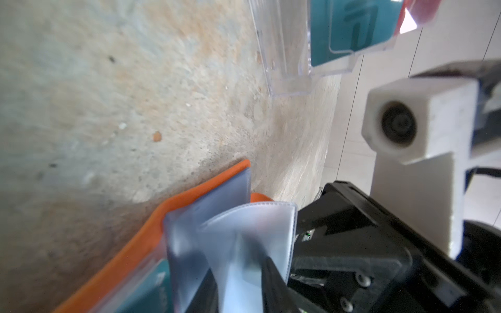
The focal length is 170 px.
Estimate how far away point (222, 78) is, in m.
0.090
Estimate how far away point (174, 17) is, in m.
0.063
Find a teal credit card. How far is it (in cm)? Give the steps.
Position in the image: (352, 25)
Edges: (310, 33), (393, 33)
Apparent size = 393 − 310 = 83 px
Physical size ≈ 5.7 cm
Depth = focal length × physical size ÷ apparent size = 170 × 5.7 ÷ 83 = 11.7 cm
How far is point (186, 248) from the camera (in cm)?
8.5
